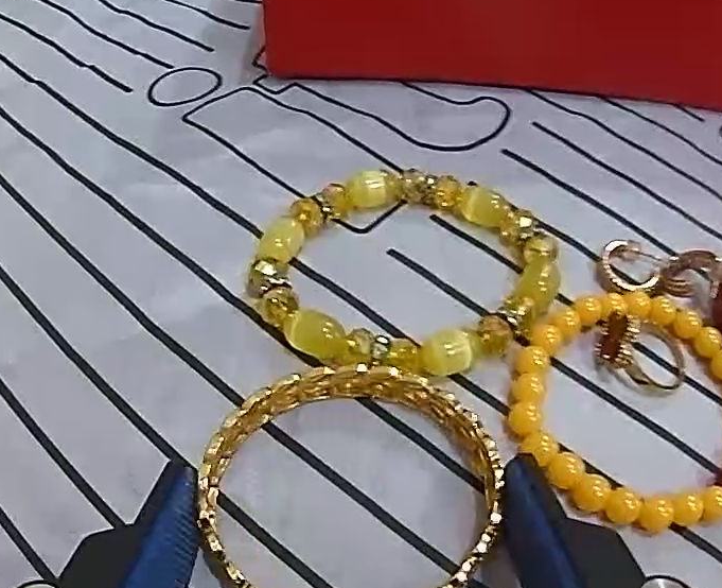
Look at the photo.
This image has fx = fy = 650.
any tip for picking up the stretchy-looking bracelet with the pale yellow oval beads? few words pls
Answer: Grip gently, don't overstretch it
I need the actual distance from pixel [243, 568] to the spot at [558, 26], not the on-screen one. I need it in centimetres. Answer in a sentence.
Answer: It comes to 18.1 centimetres.
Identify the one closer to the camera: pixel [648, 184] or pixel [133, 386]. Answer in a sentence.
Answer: The closer one is pixel [133, 386].
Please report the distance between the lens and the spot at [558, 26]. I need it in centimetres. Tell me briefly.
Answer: Maybe 19.2 centimetres.
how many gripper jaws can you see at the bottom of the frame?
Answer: There are two gripper jaws visible.
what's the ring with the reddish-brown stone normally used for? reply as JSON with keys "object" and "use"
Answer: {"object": "ring", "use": "worn on a finger as jewelry"}
